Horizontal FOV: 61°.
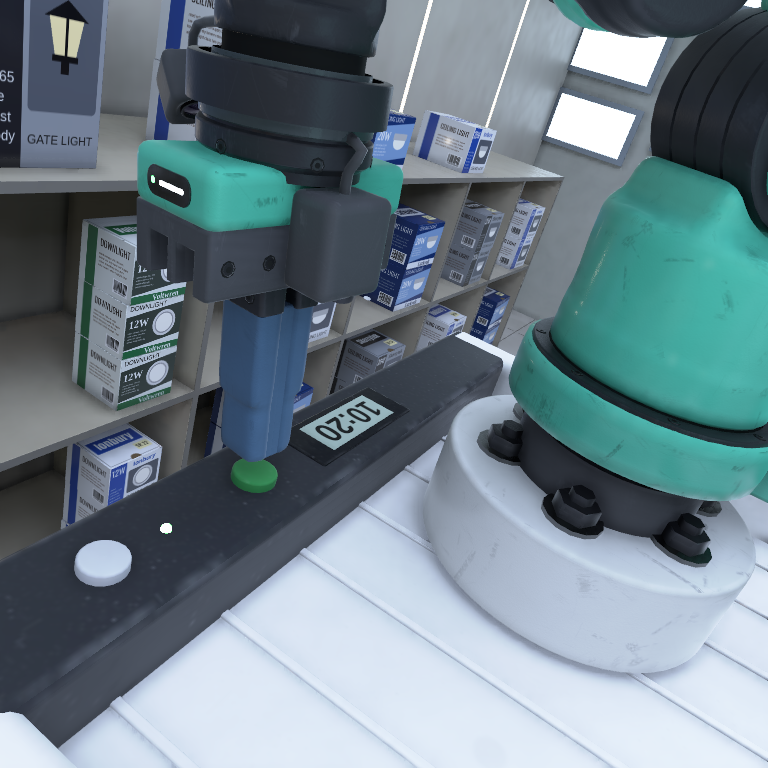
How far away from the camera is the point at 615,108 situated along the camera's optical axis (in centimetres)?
416.4

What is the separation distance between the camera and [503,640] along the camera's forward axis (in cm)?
25.9

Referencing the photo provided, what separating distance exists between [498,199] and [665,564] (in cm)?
297.5

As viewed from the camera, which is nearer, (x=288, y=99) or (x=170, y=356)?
(x=288, y=99)

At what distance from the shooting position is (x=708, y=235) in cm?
21.3

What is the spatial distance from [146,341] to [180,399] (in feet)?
0.64

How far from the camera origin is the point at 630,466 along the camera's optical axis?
0.774ft

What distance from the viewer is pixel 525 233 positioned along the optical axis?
343.2cm

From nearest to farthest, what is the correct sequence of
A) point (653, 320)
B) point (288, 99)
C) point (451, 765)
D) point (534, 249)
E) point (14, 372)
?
point (288, 99) → point (451, 765) → point (653, 320) → point (14, 372) → point (534, 249)

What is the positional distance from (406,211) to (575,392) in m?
2.26

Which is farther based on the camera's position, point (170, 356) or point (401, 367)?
point (170, 356)

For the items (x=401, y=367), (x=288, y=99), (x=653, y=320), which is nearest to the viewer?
(x=288, y=99)

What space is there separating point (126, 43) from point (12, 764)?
174.1 cm

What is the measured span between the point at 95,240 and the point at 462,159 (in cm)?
154.0

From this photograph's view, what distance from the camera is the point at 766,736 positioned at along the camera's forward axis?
0.25 meters

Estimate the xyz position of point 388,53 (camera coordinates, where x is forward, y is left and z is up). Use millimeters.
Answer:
(2463, -17, 1260)

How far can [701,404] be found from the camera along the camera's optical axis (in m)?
0.23

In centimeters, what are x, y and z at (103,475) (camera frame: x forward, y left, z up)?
(148.2, 64.3, -21.0)

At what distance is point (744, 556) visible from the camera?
0.27 metres

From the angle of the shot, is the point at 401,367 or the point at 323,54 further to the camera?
the point at 401,367

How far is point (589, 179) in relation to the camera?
14.381ft

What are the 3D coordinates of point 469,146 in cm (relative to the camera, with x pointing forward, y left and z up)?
(239.8, -31.7, 88.1)

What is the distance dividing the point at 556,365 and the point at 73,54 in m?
1.06
